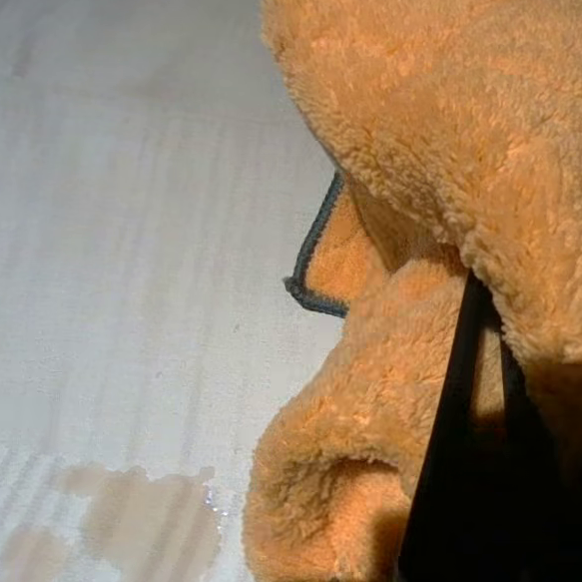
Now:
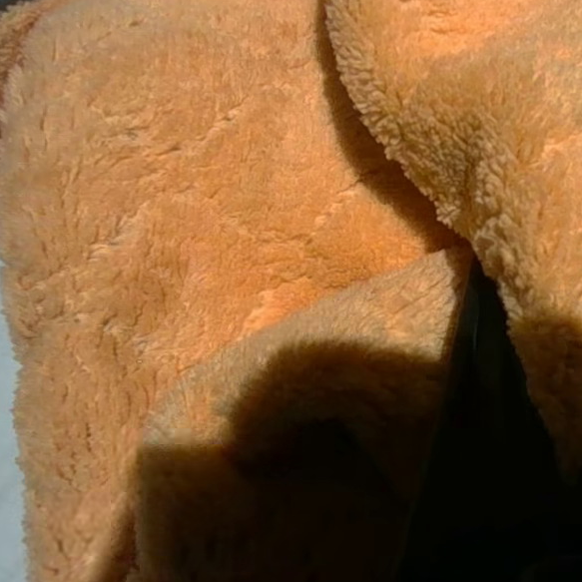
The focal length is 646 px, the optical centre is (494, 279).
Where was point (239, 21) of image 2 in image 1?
out of view
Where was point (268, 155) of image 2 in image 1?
out of view
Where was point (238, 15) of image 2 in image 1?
out of view
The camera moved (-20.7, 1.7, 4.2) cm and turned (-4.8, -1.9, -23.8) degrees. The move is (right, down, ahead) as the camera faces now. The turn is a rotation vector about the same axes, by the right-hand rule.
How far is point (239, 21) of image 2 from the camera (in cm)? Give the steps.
In image 1: out of view, so can't triangulate
Depth by eye ≈ 12.8 cm
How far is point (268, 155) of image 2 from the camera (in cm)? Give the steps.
In image 1: out of view, so can't triangulate
Depth by eye ≈ 12.5 cm
